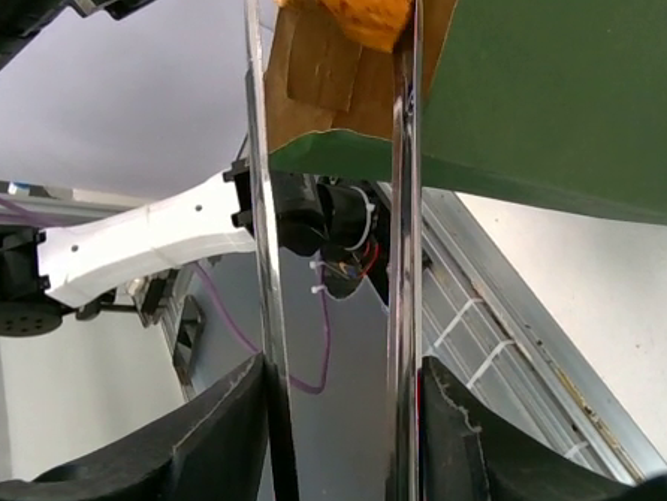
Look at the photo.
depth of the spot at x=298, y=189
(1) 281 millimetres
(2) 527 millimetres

2

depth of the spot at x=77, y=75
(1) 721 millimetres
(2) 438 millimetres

1

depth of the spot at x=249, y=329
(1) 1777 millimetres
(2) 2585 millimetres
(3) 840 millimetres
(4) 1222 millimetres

3

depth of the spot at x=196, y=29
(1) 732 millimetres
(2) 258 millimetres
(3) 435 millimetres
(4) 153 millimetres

1

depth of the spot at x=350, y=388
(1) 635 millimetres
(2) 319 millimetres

1

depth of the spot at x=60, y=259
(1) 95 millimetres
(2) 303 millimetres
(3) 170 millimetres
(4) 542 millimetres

4

